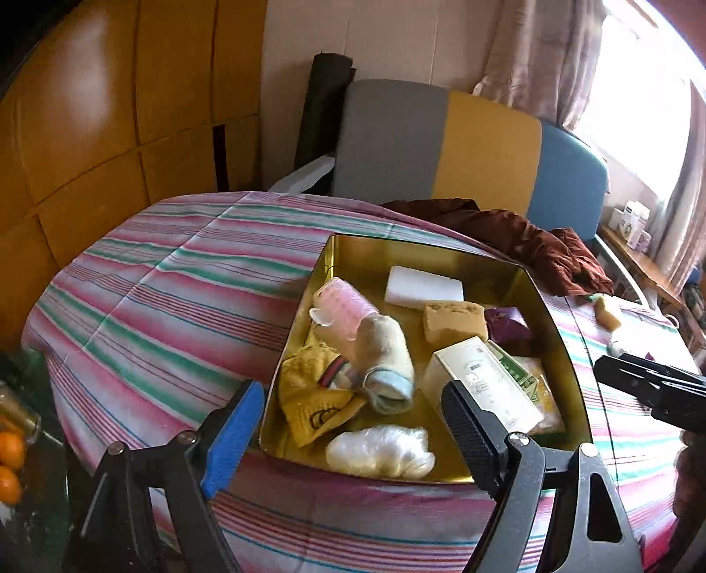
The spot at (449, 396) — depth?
Around 10.6cm.

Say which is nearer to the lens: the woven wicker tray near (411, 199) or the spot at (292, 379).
I don't see the woven wicker tray anywhere in the frame.

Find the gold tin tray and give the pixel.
(553, 348)

